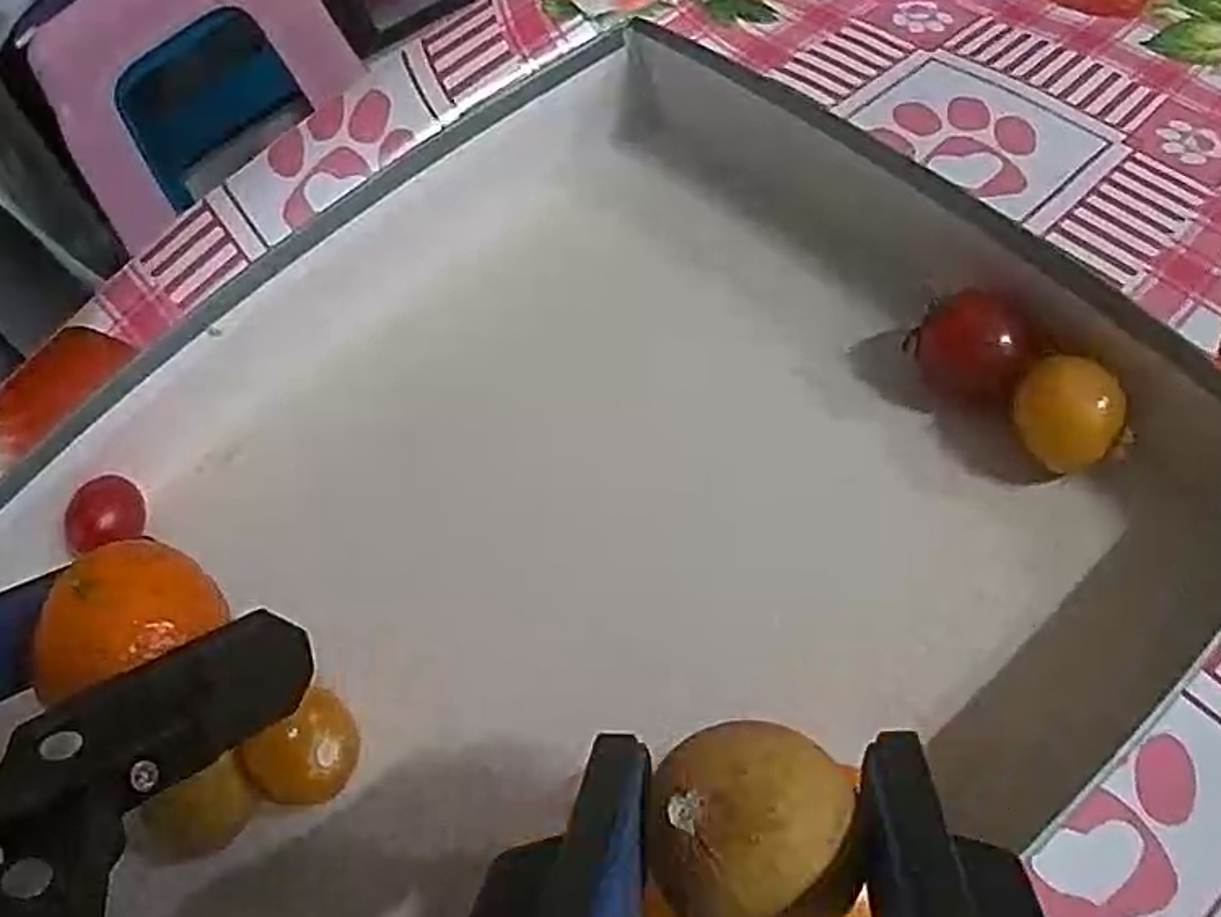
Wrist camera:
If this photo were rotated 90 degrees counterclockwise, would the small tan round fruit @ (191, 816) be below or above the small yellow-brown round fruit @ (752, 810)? Below
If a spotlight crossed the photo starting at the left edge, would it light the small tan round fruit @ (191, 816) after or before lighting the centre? Before
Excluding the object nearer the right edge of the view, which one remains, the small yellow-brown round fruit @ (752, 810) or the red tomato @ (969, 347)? The small yellow-brown round fruit
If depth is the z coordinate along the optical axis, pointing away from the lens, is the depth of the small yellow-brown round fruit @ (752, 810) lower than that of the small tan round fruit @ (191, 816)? Yes
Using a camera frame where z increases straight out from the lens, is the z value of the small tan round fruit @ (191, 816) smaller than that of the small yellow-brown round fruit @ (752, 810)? No
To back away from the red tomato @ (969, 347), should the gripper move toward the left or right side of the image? Left
